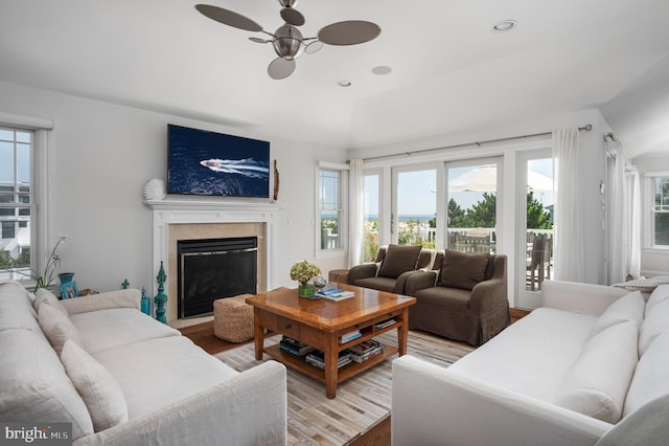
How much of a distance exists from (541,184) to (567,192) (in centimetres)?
44

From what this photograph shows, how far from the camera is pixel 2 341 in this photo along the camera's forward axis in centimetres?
121

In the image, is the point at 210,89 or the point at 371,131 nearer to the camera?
the point at 210,89

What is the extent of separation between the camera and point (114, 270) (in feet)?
12.0

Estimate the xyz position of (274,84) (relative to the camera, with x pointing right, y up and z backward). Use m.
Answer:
(-0.66, 1.53, -3.81)

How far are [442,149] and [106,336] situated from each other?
4.55 m

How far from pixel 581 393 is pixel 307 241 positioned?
459cm

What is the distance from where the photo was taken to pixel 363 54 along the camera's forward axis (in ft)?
10.3

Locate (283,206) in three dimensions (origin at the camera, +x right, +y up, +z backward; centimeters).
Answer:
(-74, 24, -507)

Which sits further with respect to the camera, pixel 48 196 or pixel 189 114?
pixel 189 114

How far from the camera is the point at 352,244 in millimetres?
5973

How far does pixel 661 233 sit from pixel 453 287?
6420mm

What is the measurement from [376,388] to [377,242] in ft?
11.9

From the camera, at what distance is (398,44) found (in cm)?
291

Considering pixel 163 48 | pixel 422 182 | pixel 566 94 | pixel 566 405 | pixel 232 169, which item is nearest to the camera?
pixel 566 405

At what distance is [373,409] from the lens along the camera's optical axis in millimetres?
2225

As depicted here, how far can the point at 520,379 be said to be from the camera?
172 cm

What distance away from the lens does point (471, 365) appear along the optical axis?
74.4 inches

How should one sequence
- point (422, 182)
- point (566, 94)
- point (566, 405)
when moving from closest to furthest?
point (566, 405) → point (566, 94) → point (422, 182)

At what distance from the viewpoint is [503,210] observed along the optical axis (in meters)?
4.55

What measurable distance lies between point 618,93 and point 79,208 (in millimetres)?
5604

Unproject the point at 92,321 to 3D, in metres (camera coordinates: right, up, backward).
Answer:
(-1.69, -0.69, -2.41)
